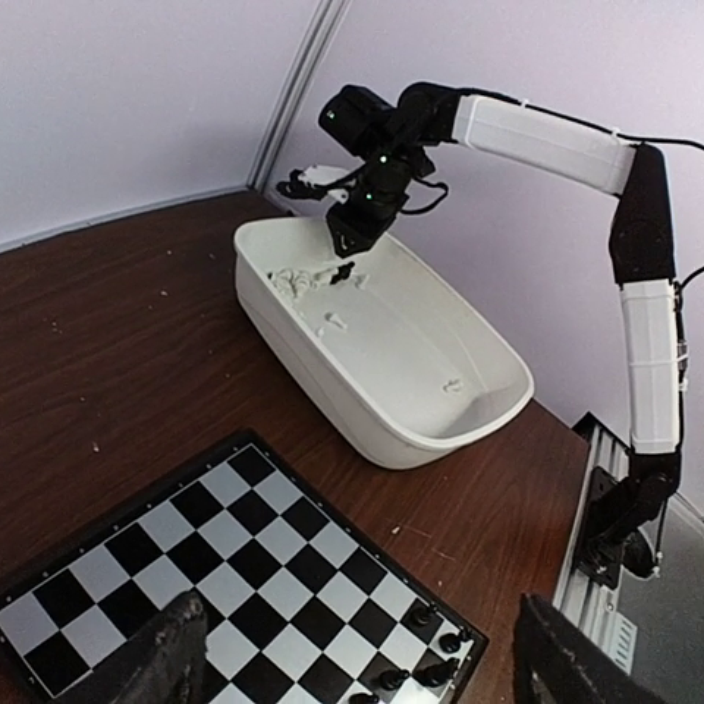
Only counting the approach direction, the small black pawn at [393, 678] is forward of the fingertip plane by 13 cm.
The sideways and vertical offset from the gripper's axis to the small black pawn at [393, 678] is 2 cm right and 25 cm down.
